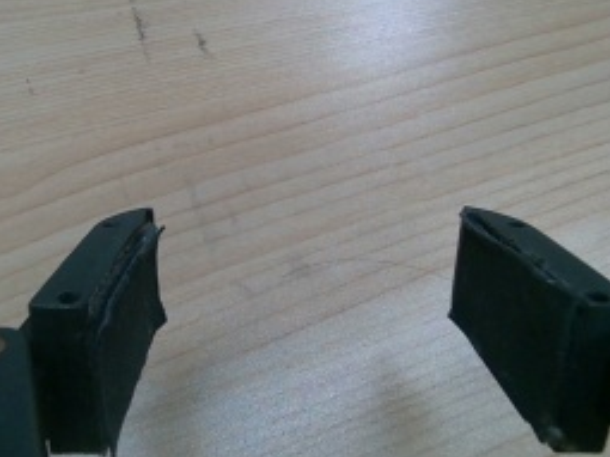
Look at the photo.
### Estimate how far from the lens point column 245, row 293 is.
13.6 cm

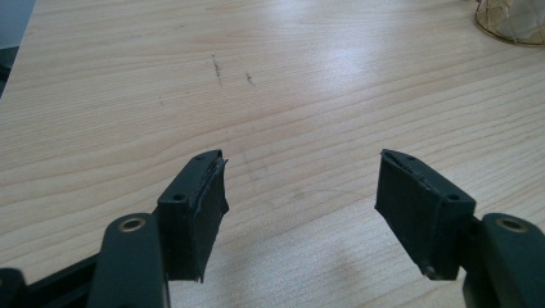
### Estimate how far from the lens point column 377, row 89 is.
19.7 cm

